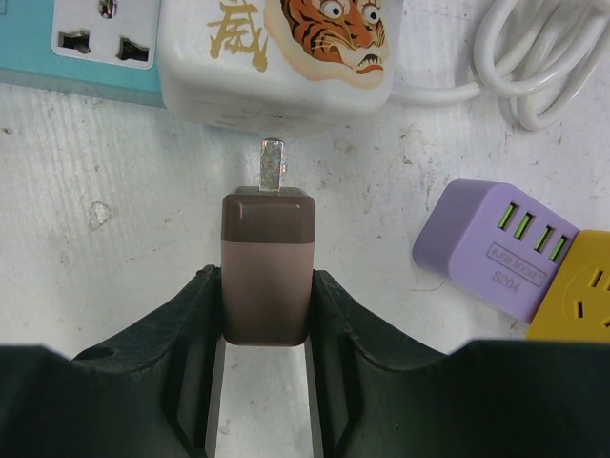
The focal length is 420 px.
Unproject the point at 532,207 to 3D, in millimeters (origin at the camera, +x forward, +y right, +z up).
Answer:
(186, 98, 9)

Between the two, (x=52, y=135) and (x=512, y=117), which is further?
(x=512, y=117)

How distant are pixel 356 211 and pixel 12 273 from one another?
154 mm

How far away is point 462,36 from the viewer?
19.9cm

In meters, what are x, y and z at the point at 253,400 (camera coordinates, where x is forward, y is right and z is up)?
(0.199, -0.025, -0.083)

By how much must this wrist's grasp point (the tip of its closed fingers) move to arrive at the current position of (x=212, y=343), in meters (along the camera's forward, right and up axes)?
(-0.030, -0.013, -0.015)

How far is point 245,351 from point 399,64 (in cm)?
15.2

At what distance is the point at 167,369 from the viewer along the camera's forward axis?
0.070 m

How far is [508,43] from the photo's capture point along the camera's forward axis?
20.3 cm

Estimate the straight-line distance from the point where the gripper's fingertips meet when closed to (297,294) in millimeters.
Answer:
32

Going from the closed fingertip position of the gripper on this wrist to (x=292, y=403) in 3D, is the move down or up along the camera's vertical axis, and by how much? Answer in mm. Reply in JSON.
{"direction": "down", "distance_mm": 68}

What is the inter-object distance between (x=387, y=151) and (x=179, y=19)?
0.429 feet

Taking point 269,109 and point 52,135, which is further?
point 52,135

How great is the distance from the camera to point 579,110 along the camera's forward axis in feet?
0.723

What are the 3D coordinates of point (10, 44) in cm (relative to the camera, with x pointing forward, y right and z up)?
(12.9, -9.8, 6.2)

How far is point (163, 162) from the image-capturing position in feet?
0.571

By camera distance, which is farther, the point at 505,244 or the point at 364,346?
the point at 505,244

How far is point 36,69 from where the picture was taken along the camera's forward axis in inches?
5.21

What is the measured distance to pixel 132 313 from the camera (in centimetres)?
17.9

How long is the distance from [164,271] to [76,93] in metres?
0.083

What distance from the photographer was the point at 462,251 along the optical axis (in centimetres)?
18.0

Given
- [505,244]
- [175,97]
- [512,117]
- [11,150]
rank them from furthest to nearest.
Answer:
[512,117] → [505,244] → [11,150] → [175,97]

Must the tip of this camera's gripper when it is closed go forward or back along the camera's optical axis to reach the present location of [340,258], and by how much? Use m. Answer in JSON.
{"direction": "forward", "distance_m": 0.051}

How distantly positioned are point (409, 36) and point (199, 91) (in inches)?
5.32

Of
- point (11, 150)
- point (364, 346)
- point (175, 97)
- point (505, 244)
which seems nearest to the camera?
point (364, 346)

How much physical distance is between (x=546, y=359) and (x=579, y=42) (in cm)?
19.2

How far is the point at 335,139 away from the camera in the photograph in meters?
0.191
